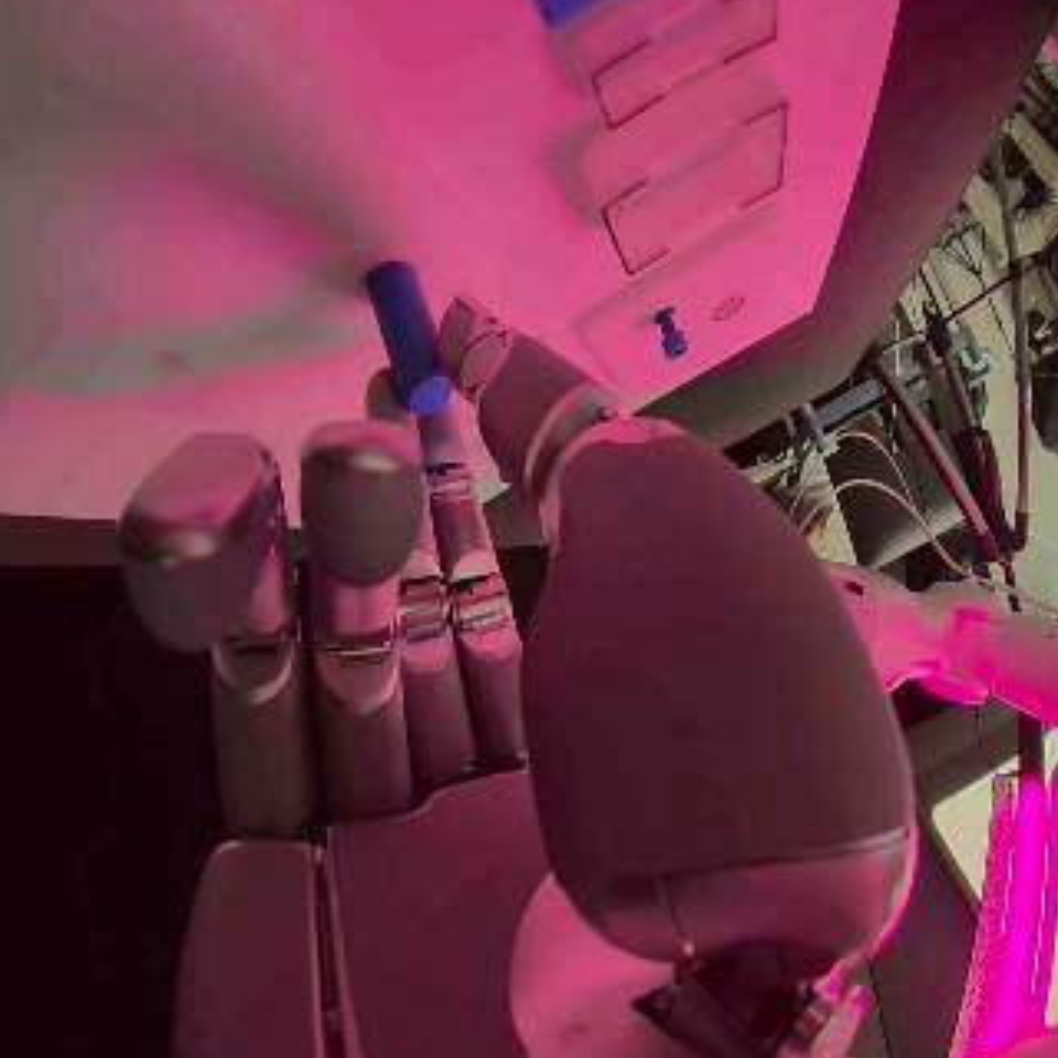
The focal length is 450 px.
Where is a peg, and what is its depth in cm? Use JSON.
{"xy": [405, 332], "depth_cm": 12.1}
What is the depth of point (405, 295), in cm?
12.6
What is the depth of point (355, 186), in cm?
10.5
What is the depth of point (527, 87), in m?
0.10
